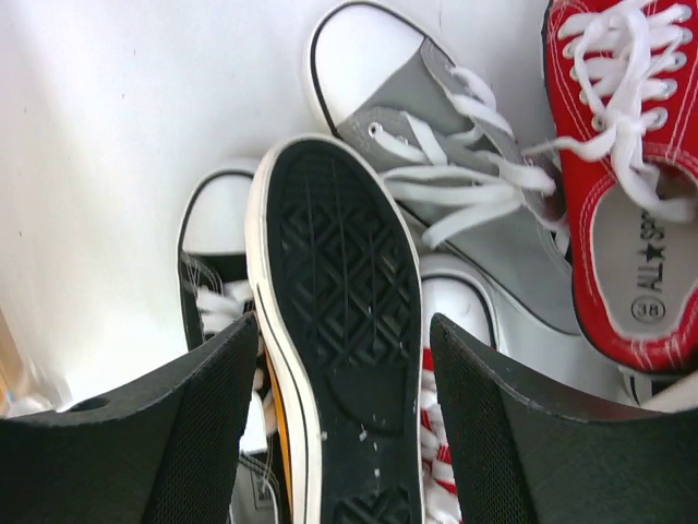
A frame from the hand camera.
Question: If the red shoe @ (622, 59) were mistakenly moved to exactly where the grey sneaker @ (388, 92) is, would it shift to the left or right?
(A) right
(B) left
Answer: (B) left

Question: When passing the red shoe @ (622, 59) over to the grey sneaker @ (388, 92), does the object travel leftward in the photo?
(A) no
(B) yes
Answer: (B) yes

